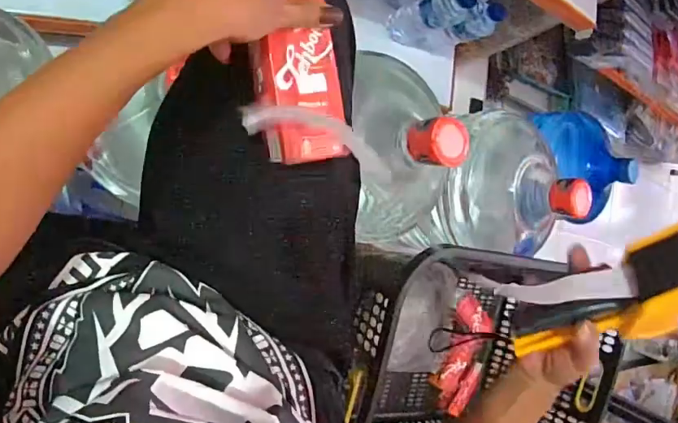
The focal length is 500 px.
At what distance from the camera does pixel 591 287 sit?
29.4 centimetres

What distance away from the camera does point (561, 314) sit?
0.306m

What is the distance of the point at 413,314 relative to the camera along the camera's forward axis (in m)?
0.900

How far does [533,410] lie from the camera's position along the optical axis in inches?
14.44

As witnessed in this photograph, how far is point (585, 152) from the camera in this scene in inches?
43.91

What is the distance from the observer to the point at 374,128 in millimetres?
823

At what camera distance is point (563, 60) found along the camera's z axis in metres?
1.169
